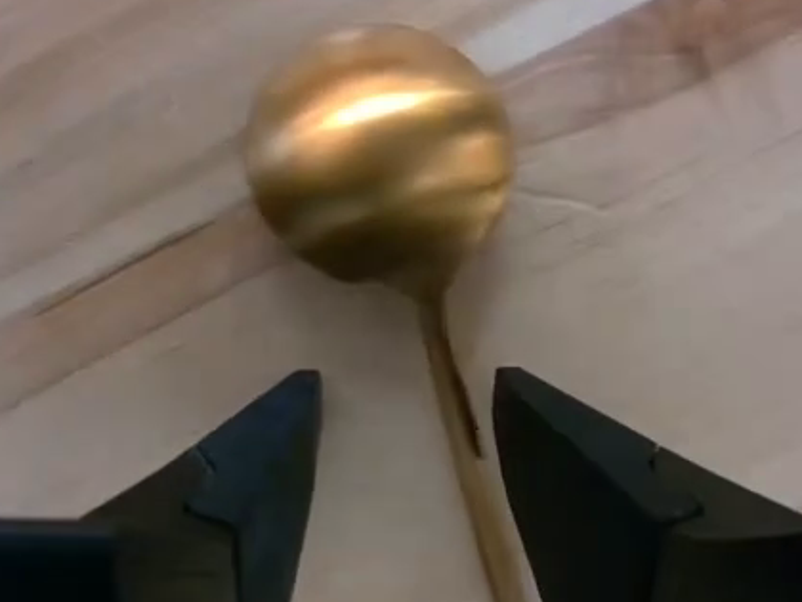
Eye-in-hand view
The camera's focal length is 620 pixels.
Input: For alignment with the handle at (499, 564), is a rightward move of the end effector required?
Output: Yes
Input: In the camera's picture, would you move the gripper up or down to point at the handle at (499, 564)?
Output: Down
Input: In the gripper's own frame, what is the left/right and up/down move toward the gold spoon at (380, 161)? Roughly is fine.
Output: Left: 7 mm and up: 43 mm
